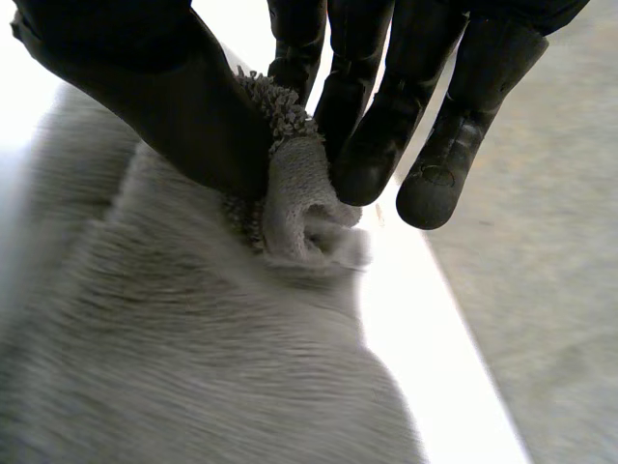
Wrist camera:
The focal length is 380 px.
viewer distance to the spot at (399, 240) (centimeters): 53
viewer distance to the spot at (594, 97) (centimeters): 60
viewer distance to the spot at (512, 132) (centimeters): 66
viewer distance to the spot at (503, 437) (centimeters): 45
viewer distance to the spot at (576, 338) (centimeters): 52
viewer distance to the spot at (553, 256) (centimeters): 56
